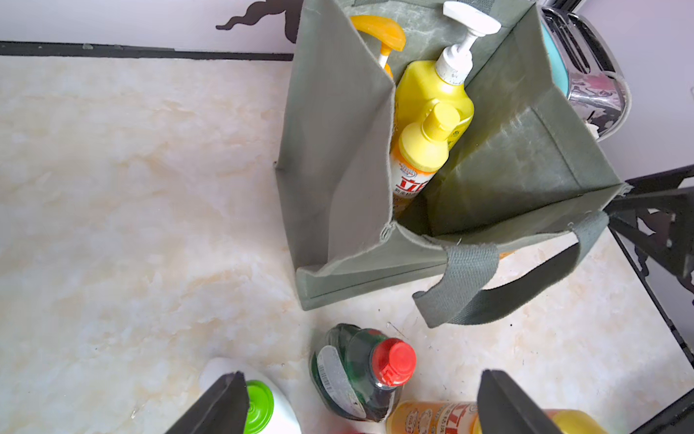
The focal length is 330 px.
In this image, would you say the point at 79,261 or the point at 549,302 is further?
the point at 549,302

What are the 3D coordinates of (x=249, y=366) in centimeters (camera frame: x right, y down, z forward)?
(-11.0, 15.9, 38.6)

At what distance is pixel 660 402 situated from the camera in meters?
0.513

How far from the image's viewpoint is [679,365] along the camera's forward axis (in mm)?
554

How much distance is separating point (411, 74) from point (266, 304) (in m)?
0.308

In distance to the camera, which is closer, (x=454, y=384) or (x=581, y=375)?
(x=454, y=384)

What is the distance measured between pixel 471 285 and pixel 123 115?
50.0cm

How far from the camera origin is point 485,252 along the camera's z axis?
8.16 inches

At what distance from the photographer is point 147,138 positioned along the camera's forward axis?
0.466 metres

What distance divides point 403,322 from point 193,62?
503mm

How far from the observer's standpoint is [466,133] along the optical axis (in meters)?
0.413

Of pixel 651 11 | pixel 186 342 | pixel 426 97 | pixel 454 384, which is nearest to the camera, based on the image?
pixel 426 97

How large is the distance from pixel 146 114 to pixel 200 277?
0.244 meters

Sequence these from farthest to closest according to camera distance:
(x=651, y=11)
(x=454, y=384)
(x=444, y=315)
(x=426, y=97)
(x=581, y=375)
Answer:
(x=651, y=11), (x=581, y=375), (x=454, y=384), (x=426, y=97), (x=444, y=315)

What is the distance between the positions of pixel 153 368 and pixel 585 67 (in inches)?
28.45

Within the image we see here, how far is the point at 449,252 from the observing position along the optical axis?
201 mm

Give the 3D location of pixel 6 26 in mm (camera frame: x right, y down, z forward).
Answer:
(-475, -249, 471)

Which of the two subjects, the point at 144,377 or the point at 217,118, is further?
the point at 217,118

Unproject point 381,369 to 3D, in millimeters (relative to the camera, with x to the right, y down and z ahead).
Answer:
(24, 99, 231)

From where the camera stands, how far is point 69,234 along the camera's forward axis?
393 millimetres

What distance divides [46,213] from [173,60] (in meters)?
0.278

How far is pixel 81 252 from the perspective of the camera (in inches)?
15.31

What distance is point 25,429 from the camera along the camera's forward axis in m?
0.320
